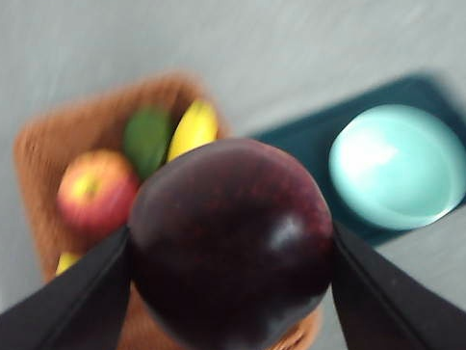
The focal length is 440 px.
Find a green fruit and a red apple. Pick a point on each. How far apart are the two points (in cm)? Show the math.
Green fruit: at (149, 142), depth: about 42.4 cm
Red apple: at (96, 189), depth: about 38.7 cm
Difference in the image plane: about 5.7 cm
Depth difference = 42.4 - 38.7 = 3.7 cm
Total distance = sqrt(difference in the image plane^2 + depth difference^2) = sqrt(5.7^2 + 3.7^2) = 6.8 cm
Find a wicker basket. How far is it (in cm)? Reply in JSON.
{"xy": [43, 159], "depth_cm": 43.0}
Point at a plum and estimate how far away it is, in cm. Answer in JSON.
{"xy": [229, 261], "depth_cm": 9.2}
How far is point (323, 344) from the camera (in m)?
0.40
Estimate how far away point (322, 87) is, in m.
0.54
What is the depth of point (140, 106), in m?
0.45
